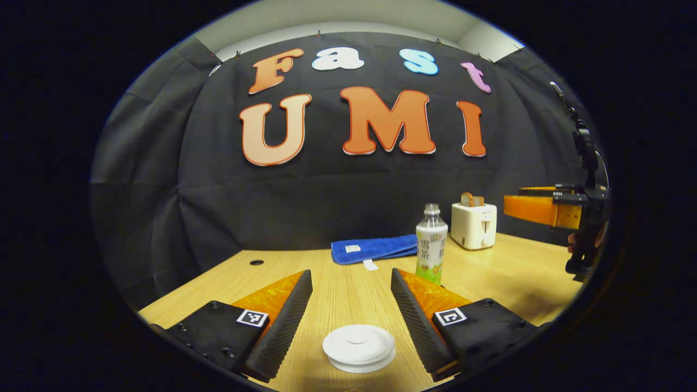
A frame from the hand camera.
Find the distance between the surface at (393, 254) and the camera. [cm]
The camera depth at the surface at (393, 254) is 55.9 cm.

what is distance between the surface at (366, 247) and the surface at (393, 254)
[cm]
The 3D distance between the surface at (366, 247) and the surface at (393, 254) comes to 10.8 cm.

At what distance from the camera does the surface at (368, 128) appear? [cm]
The estimated depth of the surface at (368, 128) from the camera is 62.6 cm.

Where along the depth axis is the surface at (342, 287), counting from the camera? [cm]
Relative to the camera, the surface at (342, 287) sits at a depth of 39.8 cm.

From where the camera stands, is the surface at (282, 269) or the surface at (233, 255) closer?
Measured from the camera, the closer of the surface at (282, 269) and the surface at (233, 255) is the surface at (282, 269).

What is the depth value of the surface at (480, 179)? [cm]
Seen from the camera, the surface at (480, 179) lies at a depth of 58.2 cm.

